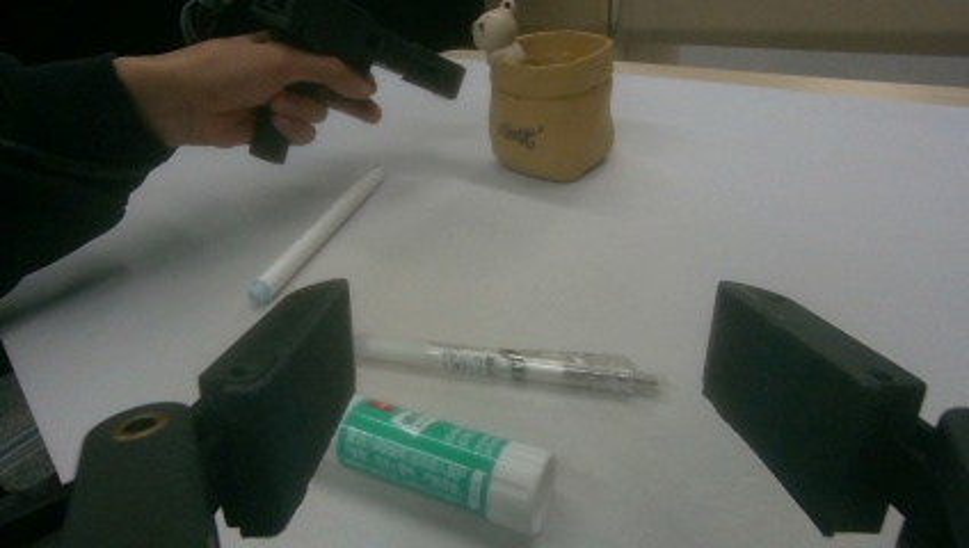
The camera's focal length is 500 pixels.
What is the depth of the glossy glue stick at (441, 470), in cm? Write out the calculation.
True size ~ 2.4 cm
Endpoints: (431, 497), (460, 425)
Size in the image = sqrt((460 - 431)**2 + (497 - 425)**2) = 78 px
Distance = focal length * true size / size in the image = 500 * 2.4 / 78 = 15.4 cm
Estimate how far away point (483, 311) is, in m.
0.243
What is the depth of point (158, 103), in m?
0.293
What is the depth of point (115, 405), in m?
0.227
